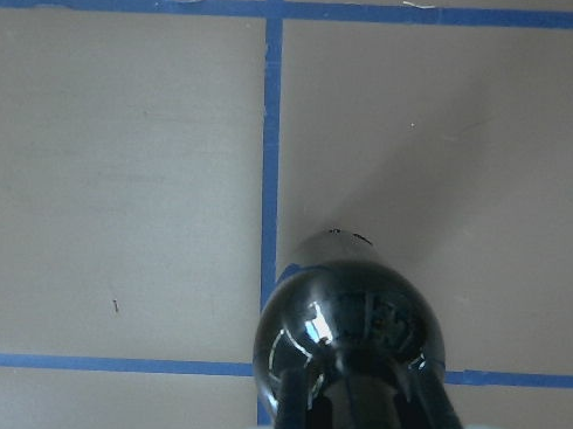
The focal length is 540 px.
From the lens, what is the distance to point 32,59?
340 millimetres

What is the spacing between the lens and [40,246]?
0.370 meters

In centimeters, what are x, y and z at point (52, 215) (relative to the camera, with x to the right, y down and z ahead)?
(-15.3, 0.1, 36.4)

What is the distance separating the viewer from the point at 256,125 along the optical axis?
13.41 inches

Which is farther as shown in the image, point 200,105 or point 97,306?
point 97,306

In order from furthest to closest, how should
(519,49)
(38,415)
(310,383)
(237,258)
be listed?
1. (38,415)
2. (237,258)
3. (519,49)
4. (310,383)

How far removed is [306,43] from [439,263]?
0.542 feet

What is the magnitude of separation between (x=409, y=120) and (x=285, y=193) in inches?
3.58

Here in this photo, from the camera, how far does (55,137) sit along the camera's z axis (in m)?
0.351

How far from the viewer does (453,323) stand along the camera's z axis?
14.36 inches

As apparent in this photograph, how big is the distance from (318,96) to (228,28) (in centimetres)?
6.8

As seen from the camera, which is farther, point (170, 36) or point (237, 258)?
point (237, 258)

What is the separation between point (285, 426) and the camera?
0.127 m

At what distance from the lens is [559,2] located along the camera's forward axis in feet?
1.018

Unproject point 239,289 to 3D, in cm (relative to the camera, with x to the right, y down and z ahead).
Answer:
(-3.2, 5.0, 36.9)

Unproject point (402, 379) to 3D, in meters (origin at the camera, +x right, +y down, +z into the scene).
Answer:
(0.034, 0.048, 0.157)

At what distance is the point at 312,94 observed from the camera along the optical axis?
13.13 inches

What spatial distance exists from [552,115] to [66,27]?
30.3 centimetres

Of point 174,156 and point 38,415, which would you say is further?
point 38,415

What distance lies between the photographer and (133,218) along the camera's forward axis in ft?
1.184

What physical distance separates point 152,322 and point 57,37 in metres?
0.192

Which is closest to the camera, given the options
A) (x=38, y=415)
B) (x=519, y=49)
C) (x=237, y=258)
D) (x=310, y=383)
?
(x=310, y=383)

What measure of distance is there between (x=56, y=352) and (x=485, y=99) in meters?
0.335
